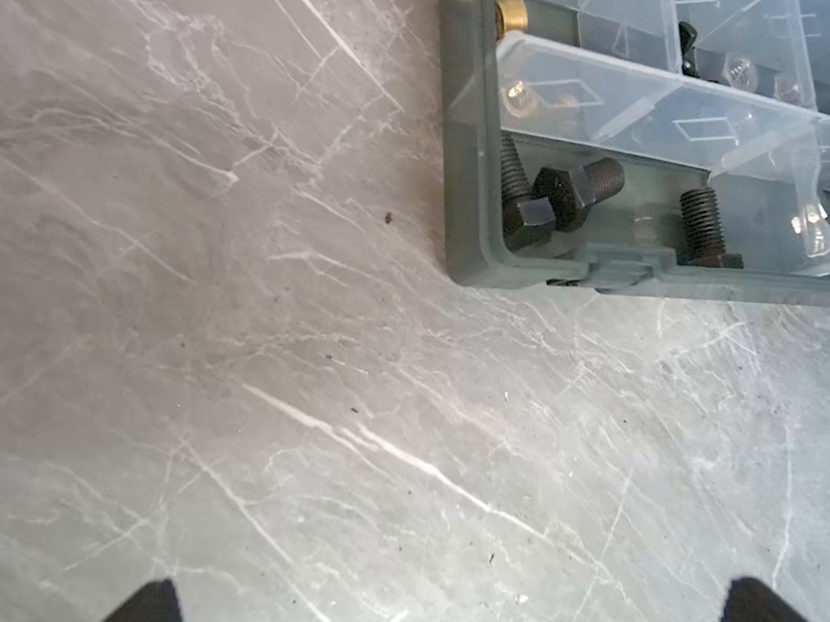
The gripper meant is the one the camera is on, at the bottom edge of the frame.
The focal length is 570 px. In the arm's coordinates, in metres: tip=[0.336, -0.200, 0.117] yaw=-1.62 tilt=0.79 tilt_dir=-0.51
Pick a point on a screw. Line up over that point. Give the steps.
Screw: at (701, 205)
Going straight down, the gripper lands at: (319, 525)
Gap right in the picture: about 0.159 m
Gap up in the picture: about 0.119 m
Picture right, in the arm's axes = (cos(yaw), sin(yaw)) = (cos(-1.62), sin(-1.62)) = (-0.049, -0.999)
Picture up, in the arm's axes = (-sin(yaw), cos(yaw)) = (0.999, -0.049)
Move = gap right * picture right + gap up * picture up = 0.159 * (-0.049, -0.999) + 0.119 * (0.999, -0.049) = (0.111, -0.165) m
New position = tip + move = (0.336, -0.200) + (0.111, -0.165) = (0.447, -0.365) m
Length of the move = sqrt(0.111^2 + (-0.165)^2) = 0.199 m
Already lined up (within 0.02 m)? 0.199 >= 0.02, so no
